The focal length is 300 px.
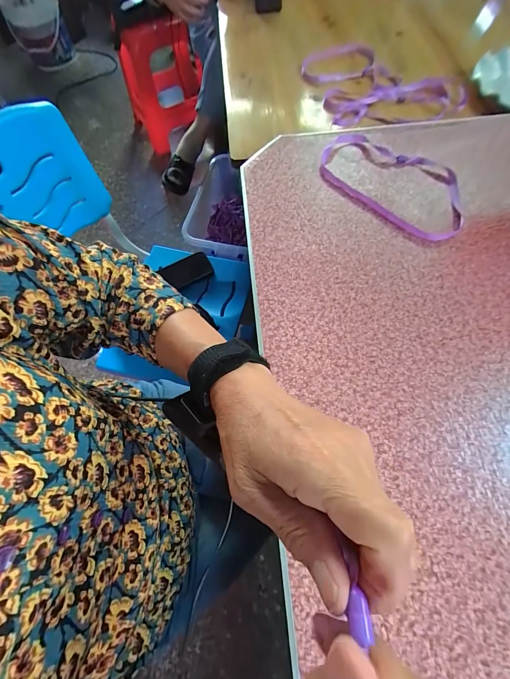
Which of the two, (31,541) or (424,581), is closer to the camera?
(31,541)

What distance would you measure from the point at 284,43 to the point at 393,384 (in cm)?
74.0

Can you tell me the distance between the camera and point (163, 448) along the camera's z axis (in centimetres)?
37.3

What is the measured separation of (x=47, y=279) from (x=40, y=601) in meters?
0.204

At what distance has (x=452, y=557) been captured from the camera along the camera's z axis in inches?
9.80

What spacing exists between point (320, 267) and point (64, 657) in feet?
1.285

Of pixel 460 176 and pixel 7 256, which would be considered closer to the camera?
pixel 7 256

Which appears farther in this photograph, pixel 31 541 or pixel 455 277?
pixel 455 277

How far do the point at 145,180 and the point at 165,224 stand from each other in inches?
11.44

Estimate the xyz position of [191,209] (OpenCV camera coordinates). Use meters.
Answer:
(-0.222, -0.456, 1.043)

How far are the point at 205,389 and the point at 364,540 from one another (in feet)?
0.423

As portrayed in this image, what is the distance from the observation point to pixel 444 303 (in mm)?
342

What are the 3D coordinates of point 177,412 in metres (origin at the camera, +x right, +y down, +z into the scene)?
(-0.063, 0.059, 0.241)

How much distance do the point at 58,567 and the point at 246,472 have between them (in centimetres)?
14.3

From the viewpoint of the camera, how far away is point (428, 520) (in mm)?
260

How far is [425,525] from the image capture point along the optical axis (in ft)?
0.850

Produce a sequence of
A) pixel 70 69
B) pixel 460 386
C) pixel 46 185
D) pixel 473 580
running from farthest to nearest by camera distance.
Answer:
pixel 70 69
pixel 46 185
pixel 460 386
pixel 473 580

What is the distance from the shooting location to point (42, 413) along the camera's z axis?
0.189 meters

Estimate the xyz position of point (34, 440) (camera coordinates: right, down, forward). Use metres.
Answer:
(-0.133, 0.061, 0.180)

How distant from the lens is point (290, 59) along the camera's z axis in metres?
0.653

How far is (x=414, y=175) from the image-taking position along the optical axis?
0.419m

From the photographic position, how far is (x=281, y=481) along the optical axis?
137mm

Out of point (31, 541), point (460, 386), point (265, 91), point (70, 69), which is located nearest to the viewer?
point (31, 541)
